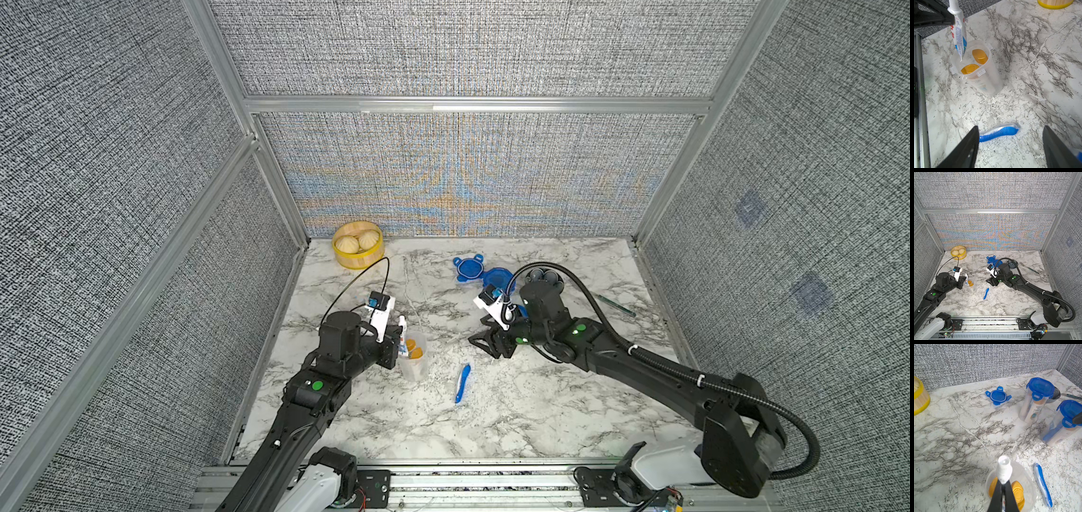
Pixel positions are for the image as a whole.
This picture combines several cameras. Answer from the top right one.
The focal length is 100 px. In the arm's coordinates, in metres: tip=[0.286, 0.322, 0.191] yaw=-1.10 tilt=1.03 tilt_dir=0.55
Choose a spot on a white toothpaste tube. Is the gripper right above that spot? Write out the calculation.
White toothpaste tube: pixel (958, 33)
Going straight down, the gripper lands at: (1021, 138)
Gap right in the picture ≈ -0.082 m
Gap up in the picture ≈ 0.125 m
Picture right, in the arm's axes = (cos(yaw), sin(yaw)) = (cos(-1.10), sin(-1.10)) = (0.454, -0.891)
Picture up, in the arm's axes = (-sin(yaw), cos(yaw)) = (0.891, 0.454)
Move = gap right × picture right + gap up × picture up = -0.082 × (0.454, -0.891) + 0.125 × (0.891, 0.454) = (0.074, 0.130) m
Target = tip + move = (0.286, 0.322) + (0.074, 0.130) = (0.360, 0.452) m
Length of the move = √(0.074² + 0.130²) = 0.150 m
Lined up (within 0.02 m)? 0.150 ≥ 0.02, so no
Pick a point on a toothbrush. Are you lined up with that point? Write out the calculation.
Toothbrush: pixel (1000, 131)
Going straight down, the gripper lands at: (1021, 138)
Gap right in the picture ≈ -0.049 m
Gap up in the picture ≈ 0.012 m
Picture right, in the arm's axes = (cos(yaw), sin(yaw)) = (cos(-1.10), sin(-1.10)) = (0.454, -0.891)
Picture up, in the arm's axes = (-sin(yaw), cos(yaw)) = (0.891, 0.454)
Move = gap right × picture right + gap up × picture up = -0.049 × (0.454, -0.891) + 0.012 × (0.891, 0.454) = (-0.012, 0.049) m
Target = tip + move = (0.286, 0.322) + (-0.012, 0.049) = (0.274, 0.371) m
Length of the move = √((-0.012)² + 0.049²) = 0.050 m
Lined up (within 0.02 m)? 0.050 ≥ 0.02, so no
